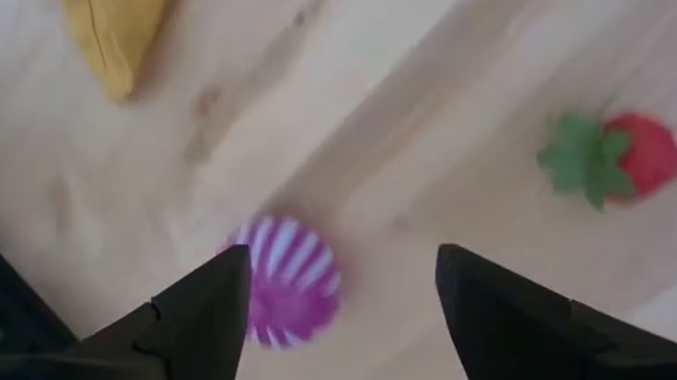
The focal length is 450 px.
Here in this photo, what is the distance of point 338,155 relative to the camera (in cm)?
19.8

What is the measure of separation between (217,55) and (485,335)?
0.550ft

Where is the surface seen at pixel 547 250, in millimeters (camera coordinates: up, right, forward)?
(-25, 86, 189)

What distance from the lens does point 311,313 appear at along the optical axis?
0.176m

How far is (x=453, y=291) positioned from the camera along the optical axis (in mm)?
97

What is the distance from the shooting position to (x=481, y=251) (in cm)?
19.4

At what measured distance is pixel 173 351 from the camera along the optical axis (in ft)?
0.196

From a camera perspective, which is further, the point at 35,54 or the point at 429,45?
the point at 35,54

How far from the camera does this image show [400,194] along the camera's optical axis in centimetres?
19.6

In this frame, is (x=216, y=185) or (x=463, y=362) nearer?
(x=463, y=362)

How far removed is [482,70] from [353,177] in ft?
0.224

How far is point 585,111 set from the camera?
178 mm

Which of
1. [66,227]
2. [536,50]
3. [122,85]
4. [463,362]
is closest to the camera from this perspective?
[463,362]

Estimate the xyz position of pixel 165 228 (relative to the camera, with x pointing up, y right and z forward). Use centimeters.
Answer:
(-1.9, -8.7, 21.9)

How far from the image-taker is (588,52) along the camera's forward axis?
174mm

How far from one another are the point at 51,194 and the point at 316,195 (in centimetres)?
14.6

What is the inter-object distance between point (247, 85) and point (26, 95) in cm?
12.5

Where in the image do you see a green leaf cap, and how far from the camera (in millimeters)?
(613, 158), 157 millimeters
